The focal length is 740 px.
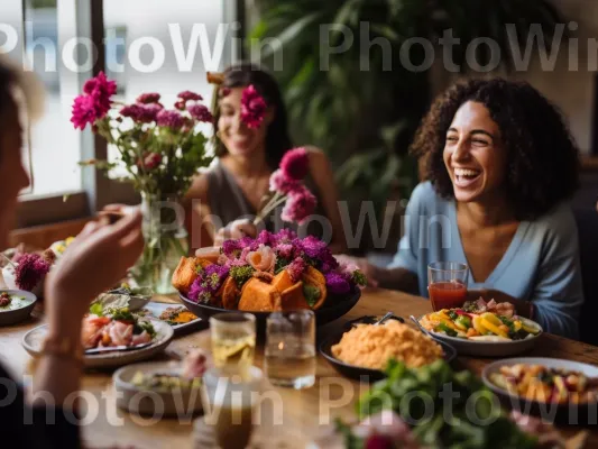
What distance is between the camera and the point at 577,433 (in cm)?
123

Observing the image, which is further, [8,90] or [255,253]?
[255,253]

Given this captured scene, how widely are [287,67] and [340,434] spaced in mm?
3574

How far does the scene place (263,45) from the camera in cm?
422

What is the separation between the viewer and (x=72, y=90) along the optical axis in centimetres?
318

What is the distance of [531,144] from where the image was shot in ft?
7.27

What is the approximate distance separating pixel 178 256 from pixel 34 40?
1.49 meters

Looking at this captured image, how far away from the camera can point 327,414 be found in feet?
4.24

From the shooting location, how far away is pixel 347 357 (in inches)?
57.3

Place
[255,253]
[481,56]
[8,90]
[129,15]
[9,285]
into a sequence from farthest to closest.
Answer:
[481,56] → [129,15] → [9,285] → [255,253] → [8,90]

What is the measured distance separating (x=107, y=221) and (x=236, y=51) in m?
2.97

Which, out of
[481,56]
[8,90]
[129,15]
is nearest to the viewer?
[8,90]

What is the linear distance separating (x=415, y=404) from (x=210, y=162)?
1.11m

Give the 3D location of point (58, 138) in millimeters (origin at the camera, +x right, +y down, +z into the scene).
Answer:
(-1034, -370, 3184)

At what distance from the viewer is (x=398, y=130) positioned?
433 cm

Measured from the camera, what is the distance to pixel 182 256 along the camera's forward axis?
2.04 meters

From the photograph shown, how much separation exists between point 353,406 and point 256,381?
0.25m

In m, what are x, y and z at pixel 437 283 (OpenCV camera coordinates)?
(0.34, 0.14, 1.81)

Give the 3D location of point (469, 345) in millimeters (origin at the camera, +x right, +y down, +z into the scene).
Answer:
(363, 257, 1573)

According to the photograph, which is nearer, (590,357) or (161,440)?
(161,440)

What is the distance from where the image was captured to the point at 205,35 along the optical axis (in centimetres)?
394

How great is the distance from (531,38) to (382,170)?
4.69 ft
